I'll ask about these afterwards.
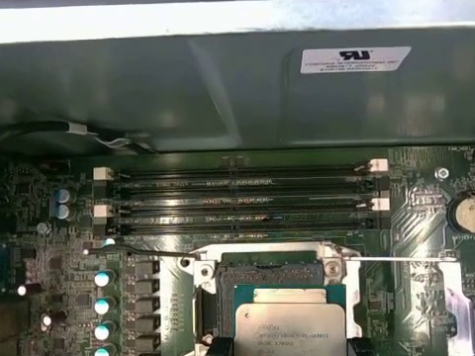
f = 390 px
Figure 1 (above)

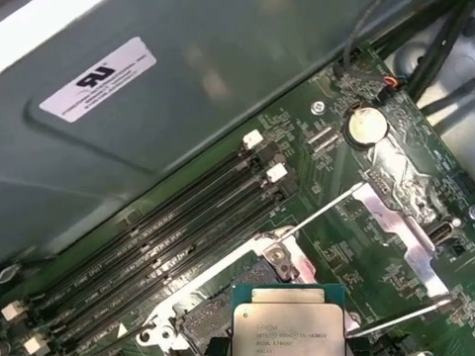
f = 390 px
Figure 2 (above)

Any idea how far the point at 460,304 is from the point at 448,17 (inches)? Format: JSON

{"answer_in": 6.3}

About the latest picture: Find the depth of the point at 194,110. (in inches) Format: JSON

{"answer_in": 6.5}

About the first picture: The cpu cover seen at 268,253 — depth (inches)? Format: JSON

{"answer_in": 8.5}

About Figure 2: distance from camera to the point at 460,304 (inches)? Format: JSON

{"answer_in": 7.6}

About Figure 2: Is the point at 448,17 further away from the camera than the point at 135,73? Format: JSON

{"answer": true}

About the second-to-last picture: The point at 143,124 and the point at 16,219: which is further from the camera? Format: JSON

{"answer": "point at 16,219"}

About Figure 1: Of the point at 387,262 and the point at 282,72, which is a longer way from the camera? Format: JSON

{"answer": "point at 387,262"}

